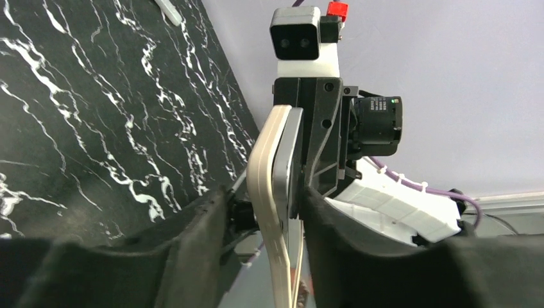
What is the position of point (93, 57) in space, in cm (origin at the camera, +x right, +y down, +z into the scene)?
(-22.3, -12.8, 35.4)

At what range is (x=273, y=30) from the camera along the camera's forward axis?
0.777 ft

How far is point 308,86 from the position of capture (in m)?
0.243

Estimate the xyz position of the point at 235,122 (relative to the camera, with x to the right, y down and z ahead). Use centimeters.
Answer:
(-7.2, -7.8, 62.7)

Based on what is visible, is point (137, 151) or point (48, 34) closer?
point (48, 34)

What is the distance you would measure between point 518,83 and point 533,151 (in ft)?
0.551

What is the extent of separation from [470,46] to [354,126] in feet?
1.270

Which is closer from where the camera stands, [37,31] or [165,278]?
[165,278]

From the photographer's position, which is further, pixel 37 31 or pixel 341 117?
pixel 37 31

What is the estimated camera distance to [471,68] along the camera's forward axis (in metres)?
0.536

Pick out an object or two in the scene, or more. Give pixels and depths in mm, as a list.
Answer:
- phone case (264, 192): 129 mm

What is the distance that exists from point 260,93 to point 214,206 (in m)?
0.619

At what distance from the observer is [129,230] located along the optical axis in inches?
13.97

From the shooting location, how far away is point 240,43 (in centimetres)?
65.5

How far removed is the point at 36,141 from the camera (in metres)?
0.281

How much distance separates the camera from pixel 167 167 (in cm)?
42.8

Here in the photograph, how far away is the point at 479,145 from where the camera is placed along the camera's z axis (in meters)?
0.616

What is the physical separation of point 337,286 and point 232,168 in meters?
0.517
